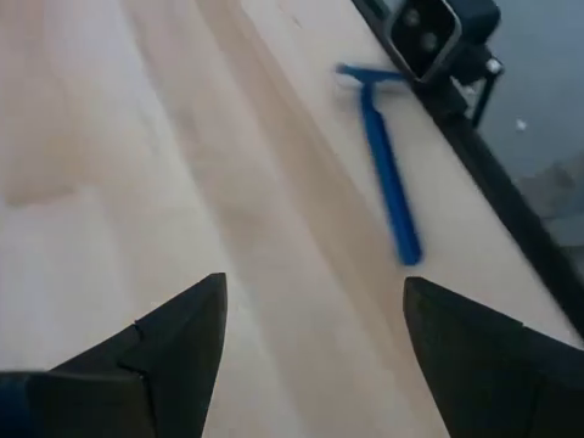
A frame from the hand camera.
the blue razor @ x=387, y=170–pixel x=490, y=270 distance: 0.08 m
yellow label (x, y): not found
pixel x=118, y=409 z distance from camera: 0.05 m
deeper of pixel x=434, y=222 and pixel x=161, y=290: pixel x=434, y=222
